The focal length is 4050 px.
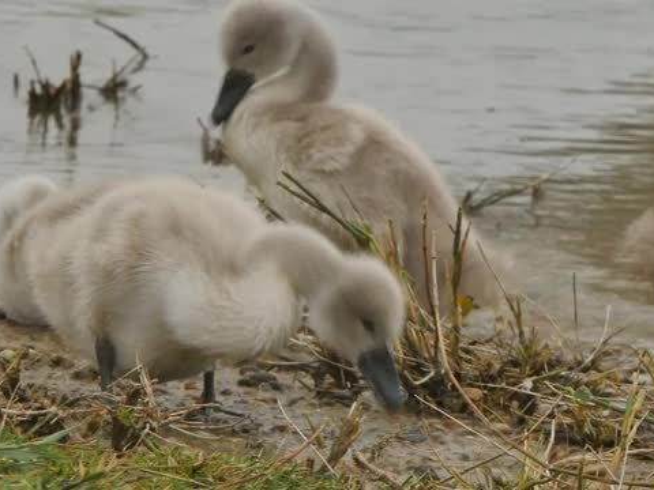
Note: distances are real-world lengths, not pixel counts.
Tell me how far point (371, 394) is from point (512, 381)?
38cm

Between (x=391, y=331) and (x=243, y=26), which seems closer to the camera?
(x=391, y=331)

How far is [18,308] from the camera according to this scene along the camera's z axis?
41.2 feet

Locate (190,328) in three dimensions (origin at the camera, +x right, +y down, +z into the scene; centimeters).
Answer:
(-33, 20, 990)

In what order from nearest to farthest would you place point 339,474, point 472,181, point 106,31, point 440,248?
point 339,474, point 440,248, point 472,181, point 106,31

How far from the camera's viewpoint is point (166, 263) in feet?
33.4

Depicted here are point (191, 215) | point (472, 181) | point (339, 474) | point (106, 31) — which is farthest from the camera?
point (106, 31)

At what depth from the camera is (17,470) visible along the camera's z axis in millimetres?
7658

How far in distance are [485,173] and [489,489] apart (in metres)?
10.2

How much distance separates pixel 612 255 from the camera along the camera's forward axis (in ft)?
52.1

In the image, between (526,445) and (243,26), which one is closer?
(526,445)

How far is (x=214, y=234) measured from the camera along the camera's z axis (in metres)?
10.4

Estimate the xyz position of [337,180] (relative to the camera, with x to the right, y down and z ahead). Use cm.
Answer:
(3, -22, 1347)

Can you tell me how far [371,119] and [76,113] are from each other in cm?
708

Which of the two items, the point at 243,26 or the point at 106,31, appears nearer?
the point at 243,26

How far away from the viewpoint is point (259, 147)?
14.2m

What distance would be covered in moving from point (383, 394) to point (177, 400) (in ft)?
4.42

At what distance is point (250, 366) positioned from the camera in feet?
38.2

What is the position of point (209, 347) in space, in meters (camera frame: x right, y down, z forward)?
(-0.29, 0.25, 9.93)

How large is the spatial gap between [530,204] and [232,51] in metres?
2.61

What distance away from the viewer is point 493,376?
1087 centimetres

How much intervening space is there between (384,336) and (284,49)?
16.8 ft

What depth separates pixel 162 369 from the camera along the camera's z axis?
10549 mm
